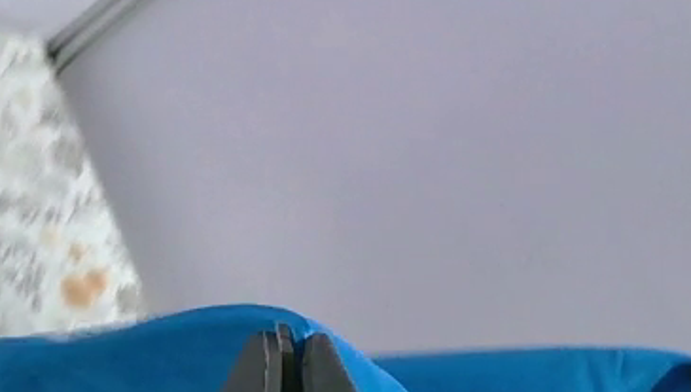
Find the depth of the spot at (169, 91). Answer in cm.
103.4 centimetres

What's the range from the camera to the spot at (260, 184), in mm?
978 millimetres

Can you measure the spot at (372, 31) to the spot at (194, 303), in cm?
39.6 centimetres

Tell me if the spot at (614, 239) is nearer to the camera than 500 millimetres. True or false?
False

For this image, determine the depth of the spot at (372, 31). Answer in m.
0.928 metres

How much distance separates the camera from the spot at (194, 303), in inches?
39.7 inches

